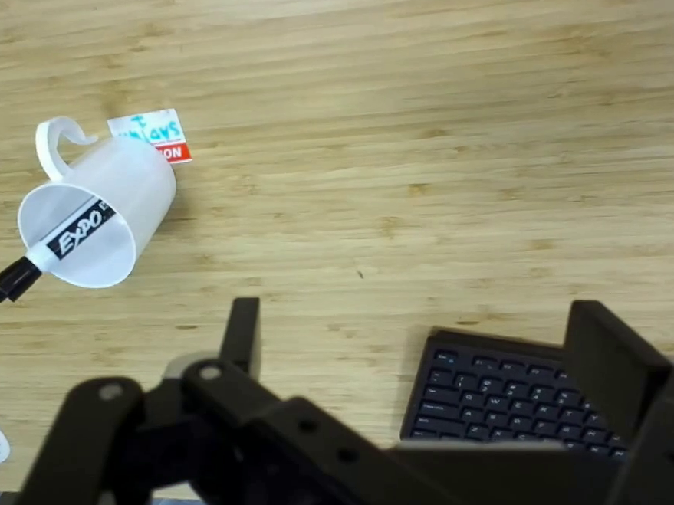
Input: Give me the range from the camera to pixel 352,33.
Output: It's 32.1 centimetres away.
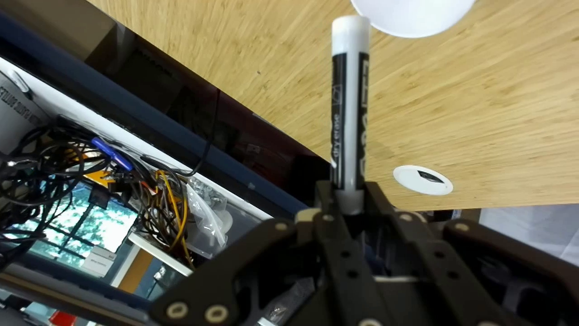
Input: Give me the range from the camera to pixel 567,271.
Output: It's 9.8 centimetres away.
